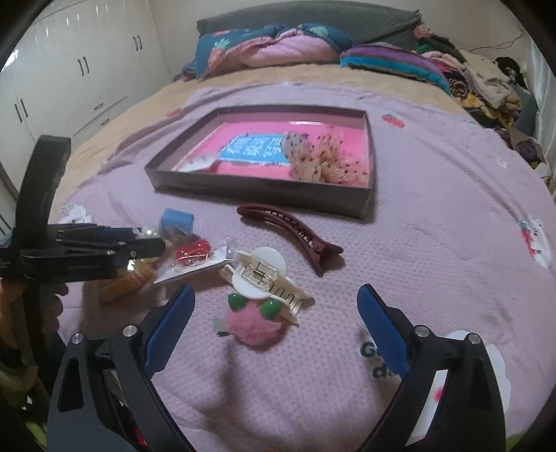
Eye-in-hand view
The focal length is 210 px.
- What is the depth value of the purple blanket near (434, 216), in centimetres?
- Roughly 19.1 centimetres
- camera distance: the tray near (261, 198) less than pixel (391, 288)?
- No
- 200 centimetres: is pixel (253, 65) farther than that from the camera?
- No
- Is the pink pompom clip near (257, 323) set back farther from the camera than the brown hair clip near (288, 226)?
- No
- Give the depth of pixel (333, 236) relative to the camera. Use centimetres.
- Roughly 19.5 centimetres
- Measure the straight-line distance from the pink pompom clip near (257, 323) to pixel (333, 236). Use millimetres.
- Roughly 108 millimetres
